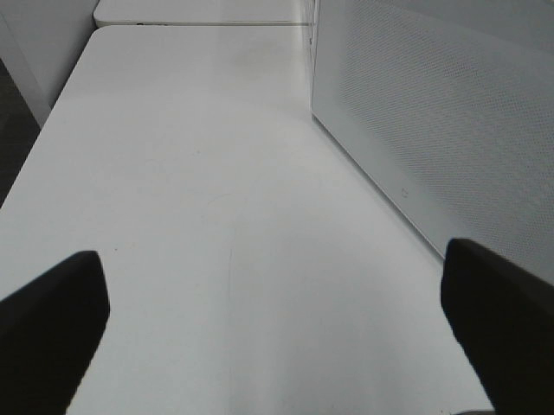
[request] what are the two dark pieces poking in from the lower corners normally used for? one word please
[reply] gripping
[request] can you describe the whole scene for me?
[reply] a plain, pale surface fills most of the view, with nothing resting on the open part. a grey panel with a fine texture stands along the right side. two dark gripper fingers reach in from the bottom corners.
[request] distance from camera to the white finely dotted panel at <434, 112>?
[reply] about 35.2 cm
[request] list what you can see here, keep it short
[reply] white flat surface, grey textured panel, black gripper fingers
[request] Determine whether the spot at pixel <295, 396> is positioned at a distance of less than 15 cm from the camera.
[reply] nope
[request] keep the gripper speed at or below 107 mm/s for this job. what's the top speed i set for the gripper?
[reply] 107 mm/s
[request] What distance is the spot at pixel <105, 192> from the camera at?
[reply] about 47.6 cm
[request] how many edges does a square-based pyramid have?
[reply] eight edges
